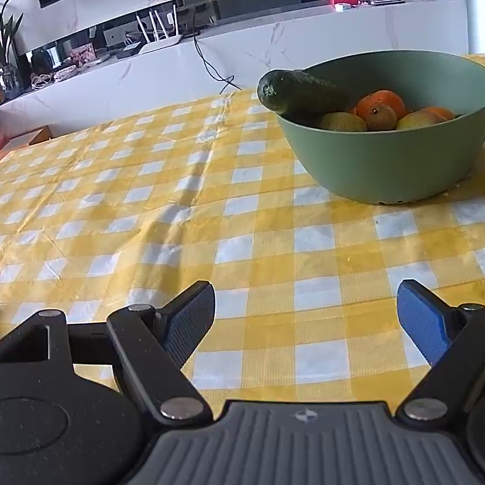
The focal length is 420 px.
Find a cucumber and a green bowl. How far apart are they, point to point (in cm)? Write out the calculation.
Cucumber: pixel (286, 93), depth ≈ 27.8 cm
Green bowl: pixel (409, 165), depth ≈ 28.1 cm
Offset in the image plane ≈ 9.8 cm
Depth offset = 28.1 - 27.8 = 0.3 cm
Straight-line distance = sqrt(offset in the image plane^2 + depth offset^2) = sqrt(9.8^2 + 0.3^2) = 9.8 cm
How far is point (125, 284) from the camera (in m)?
0.29
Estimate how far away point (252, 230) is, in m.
0.33
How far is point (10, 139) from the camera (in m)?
1.77
